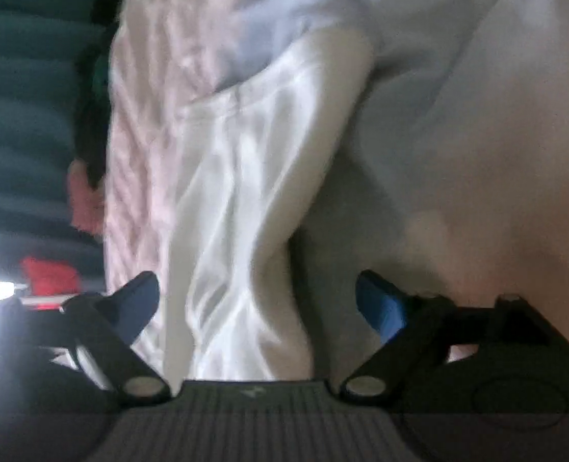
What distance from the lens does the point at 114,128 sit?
518 mm

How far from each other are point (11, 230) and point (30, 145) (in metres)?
0.370

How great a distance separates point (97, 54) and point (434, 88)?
4.397 ft

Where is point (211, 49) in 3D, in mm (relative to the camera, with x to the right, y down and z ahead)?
(-69, -173, 326)

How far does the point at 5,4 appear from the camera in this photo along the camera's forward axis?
104.8 cm

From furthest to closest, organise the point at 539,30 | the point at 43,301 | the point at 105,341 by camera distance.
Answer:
the point at 43,301
the point at 539,30
the point at 105,341

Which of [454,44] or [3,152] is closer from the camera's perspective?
[454,44]

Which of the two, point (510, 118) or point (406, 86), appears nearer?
point (510, 118)

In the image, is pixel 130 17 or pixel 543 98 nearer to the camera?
pixel 543 98

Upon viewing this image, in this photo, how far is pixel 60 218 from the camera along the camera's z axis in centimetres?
140.2

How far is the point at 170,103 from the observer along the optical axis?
1.346ft

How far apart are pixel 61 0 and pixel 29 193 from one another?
33.82 inches

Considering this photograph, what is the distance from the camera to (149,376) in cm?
6.2

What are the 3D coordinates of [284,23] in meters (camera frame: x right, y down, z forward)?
(0.002, -0.130, 0.211)

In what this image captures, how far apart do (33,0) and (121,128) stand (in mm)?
1309

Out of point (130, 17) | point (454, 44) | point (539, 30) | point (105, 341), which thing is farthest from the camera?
point (130, 17)

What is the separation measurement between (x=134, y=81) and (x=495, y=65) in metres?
0.465

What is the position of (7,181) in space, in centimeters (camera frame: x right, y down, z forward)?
(-114.2, -17.7, 124.6)

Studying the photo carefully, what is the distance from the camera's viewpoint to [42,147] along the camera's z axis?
1305mm

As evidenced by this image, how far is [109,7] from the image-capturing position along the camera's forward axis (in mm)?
1306

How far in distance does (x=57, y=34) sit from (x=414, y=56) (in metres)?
1.642

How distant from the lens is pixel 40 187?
133.1cm

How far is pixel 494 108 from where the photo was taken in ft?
0.426
